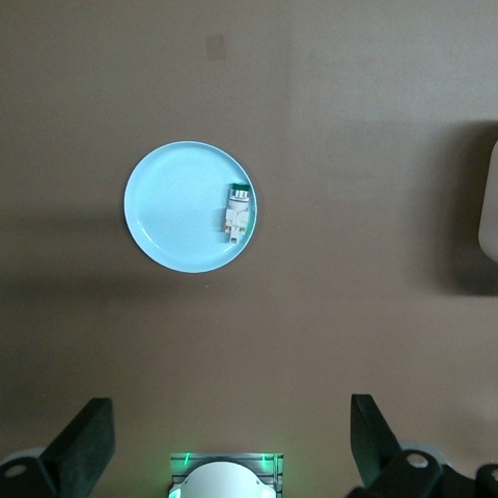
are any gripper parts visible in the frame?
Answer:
Yes, dark gripper parts show along the bottom edge.
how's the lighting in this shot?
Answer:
a bit dim, with soft shadows
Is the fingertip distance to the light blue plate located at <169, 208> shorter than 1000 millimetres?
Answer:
Yep
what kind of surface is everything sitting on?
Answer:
A plain brownish-grey flat surface.
